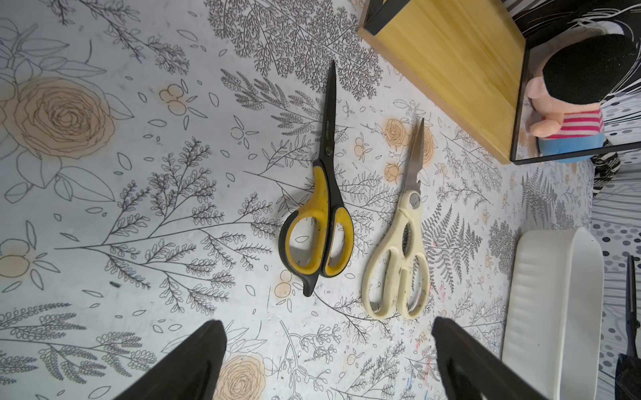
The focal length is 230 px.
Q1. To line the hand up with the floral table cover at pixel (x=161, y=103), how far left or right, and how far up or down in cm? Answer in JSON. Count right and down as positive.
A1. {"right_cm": -9.8, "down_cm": -7.6}

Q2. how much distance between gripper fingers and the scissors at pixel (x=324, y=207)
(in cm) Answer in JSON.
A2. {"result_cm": 9.2}

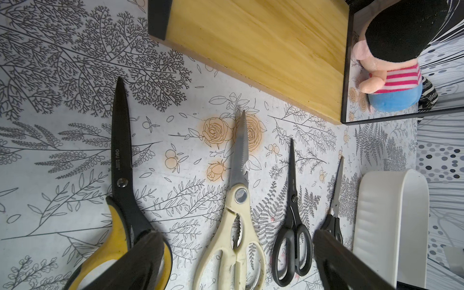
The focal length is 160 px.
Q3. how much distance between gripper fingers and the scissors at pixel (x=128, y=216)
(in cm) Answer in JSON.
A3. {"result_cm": 8.5}

